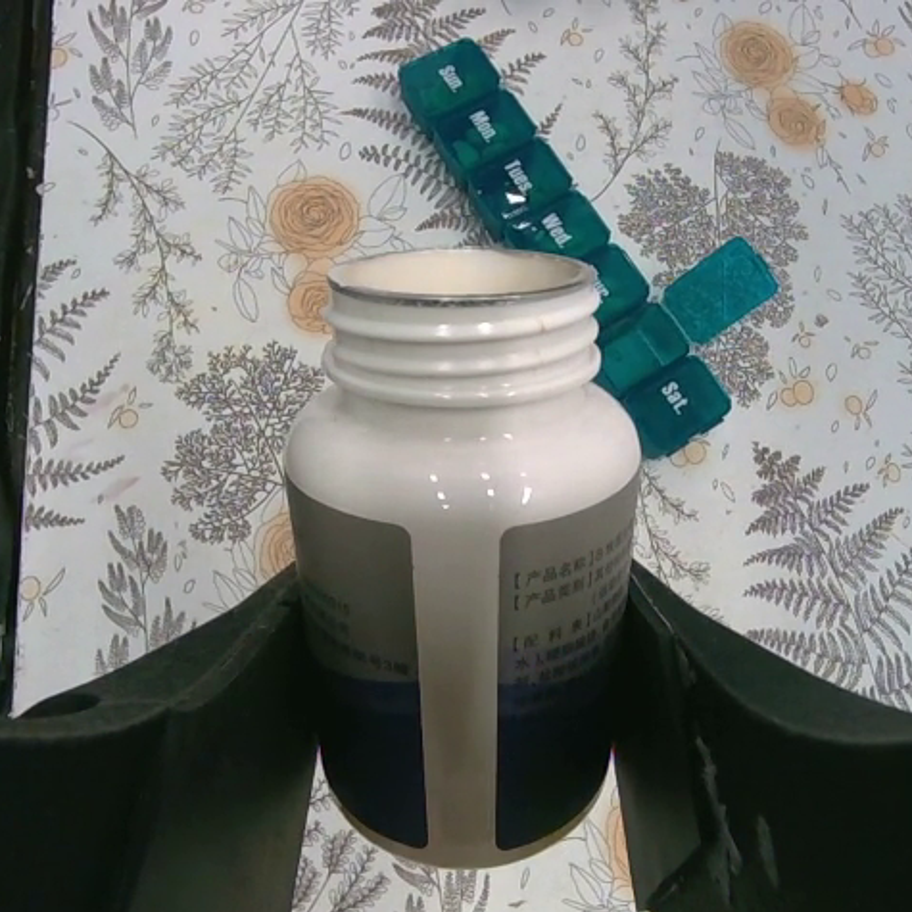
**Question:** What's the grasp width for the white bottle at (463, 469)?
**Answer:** 46 mm

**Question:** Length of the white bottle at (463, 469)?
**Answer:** 91 mm

